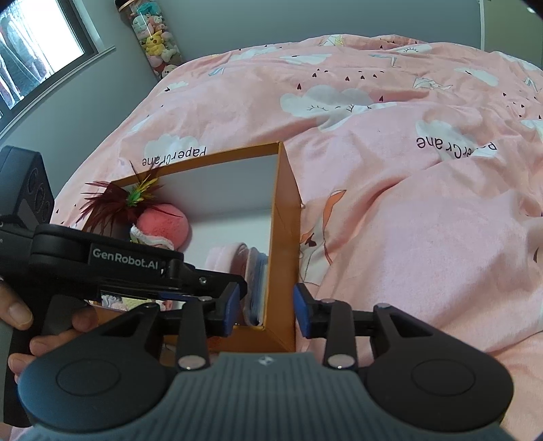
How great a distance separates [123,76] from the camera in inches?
55.71

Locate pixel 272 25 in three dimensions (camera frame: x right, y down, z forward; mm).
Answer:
(37, -1426, 1366)

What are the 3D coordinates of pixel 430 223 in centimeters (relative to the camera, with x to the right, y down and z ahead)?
(13.3, -0.5, 17.6)

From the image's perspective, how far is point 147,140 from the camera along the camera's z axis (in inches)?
20.09

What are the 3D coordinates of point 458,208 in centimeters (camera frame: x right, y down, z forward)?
(16.1, -1.7, 16.9)

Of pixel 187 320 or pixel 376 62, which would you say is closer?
pixel 187 320

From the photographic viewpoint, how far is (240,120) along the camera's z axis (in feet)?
1.496

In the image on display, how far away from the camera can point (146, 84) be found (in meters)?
1.639

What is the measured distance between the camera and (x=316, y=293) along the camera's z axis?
247 mm

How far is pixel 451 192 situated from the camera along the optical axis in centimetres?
21.6

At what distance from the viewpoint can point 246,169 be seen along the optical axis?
1.049ft

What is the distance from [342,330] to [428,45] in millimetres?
1018

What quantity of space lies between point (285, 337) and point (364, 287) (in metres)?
0.076

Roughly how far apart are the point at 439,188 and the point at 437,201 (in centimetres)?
5.2

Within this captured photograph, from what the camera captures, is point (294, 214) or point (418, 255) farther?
point (294, 214)

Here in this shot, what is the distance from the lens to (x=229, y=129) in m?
0.456

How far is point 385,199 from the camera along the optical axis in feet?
0.814

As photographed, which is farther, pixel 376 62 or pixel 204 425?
pixel 376 62

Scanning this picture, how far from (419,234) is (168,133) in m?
0.515

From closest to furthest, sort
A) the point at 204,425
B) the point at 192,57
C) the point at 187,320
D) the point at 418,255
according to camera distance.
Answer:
the point at 204,425 → the point at 187,320 → the point at 418,255 → the point at 192,57

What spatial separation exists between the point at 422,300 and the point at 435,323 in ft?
0.065

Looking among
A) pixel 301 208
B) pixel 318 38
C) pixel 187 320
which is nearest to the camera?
pixel 187 320

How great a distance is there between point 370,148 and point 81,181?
738 millimetres
